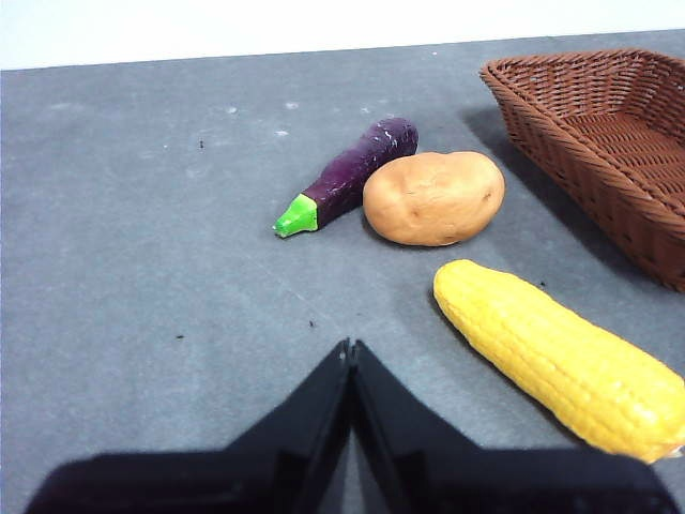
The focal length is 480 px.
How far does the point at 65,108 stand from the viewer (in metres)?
0.524

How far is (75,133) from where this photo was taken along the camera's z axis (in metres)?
0.475

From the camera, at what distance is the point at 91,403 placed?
0.236 metres

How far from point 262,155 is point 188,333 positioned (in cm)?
21.8

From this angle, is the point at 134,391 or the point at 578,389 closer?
the point at 578,389

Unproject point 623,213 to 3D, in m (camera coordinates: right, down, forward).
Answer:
(0.166, -0.027, 0.297)

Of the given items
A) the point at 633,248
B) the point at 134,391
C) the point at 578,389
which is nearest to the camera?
the point at 578,389

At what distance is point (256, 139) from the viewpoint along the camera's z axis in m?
0.467

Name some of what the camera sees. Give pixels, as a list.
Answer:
- empty basket (599, 140)

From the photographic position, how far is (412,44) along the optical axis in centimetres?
71.8

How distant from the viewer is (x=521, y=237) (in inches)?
13.66

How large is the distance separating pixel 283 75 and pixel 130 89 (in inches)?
7.11

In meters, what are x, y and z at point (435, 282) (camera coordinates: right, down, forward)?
(0.048, 0.014, 0.277)

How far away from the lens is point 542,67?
464mm

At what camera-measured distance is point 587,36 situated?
2.463ft

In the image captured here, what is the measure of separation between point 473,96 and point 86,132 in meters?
0.412

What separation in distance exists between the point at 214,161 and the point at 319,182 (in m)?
0.132

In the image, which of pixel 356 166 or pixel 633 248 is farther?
pixel 356 166
